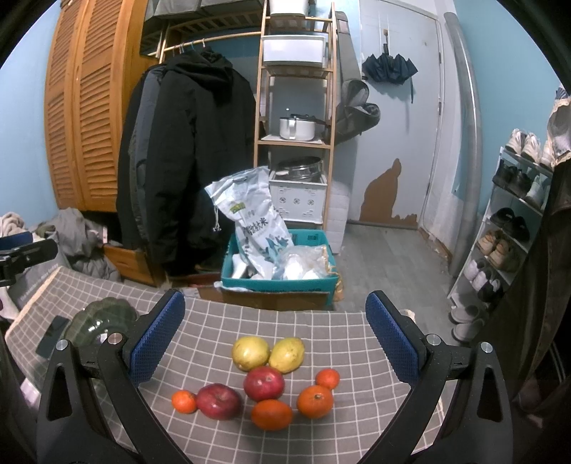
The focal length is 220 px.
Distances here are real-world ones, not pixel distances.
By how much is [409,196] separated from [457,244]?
617 millimetres

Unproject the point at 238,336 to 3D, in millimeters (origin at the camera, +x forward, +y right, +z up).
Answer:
(433, -82, -227)

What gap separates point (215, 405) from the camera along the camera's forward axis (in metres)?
0.252

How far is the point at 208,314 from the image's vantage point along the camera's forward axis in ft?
1.539

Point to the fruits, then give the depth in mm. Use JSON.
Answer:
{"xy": [264, 384], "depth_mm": 296}

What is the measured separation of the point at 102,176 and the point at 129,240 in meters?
0.337

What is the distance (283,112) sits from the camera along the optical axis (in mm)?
977

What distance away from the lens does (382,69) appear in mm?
1040

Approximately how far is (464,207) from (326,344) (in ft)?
4.296

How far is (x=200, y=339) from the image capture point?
1.361 feet

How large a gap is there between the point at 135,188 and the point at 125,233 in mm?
212

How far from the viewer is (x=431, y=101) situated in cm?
115.7

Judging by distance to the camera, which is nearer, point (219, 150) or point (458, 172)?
point (219, 150)

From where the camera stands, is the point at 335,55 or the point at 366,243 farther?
the point at 366,243

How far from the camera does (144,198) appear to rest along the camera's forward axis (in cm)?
65.3

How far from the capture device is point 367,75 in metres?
1.166

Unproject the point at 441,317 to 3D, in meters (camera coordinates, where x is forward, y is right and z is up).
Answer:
(0.845, 0.865, -0.453)

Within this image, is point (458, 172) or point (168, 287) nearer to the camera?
point (168, 287)
